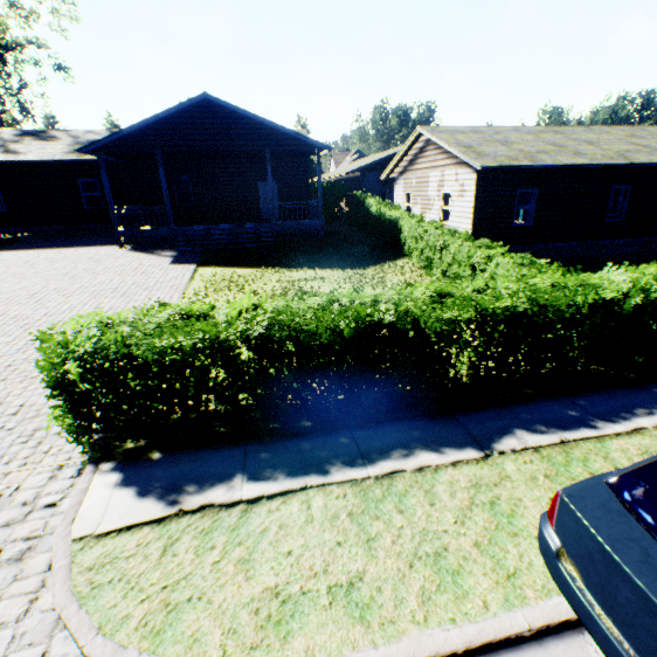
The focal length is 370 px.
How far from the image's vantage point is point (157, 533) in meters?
4.33

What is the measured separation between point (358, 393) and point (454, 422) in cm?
165

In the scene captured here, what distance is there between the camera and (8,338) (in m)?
9.78

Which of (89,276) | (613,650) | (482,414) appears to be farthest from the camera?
(89,276)

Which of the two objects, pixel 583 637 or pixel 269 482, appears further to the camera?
pixel 269 482

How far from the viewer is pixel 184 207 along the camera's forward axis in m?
23.1

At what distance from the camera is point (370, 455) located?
5.42 meters

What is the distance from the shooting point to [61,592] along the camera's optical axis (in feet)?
12.3

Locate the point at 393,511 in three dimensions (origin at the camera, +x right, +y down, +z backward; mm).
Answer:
(786, 2190, -4440)

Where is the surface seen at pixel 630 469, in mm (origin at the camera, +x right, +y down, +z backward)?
(2654, 1232, -3174)

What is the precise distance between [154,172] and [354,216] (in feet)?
40.8

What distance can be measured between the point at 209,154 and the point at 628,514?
71.8 ft

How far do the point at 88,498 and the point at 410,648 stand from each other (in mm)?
4226

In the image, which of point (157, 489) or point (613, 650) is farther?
point (157, 489)

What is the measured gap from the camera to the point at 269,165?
61.1 feet

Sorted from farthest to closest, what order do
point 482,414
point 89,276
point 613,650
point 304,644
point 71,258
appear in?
point 71,258, point 89,276, point 482,414, point 304,644, point 613,650

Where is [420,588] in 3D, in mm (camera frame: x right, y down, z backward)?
(892, 2508, -3560)

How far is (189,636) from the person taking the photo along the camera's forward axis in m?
3.30

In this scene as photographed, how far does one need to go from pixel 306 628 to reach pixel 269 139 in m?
19.2

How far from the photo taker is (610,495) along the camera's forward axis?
307 centimetres

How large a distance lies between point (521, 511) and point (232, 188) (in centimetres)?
2325

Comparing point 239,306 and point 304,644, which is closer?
point 304,644

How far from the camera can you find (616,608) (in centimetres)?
262
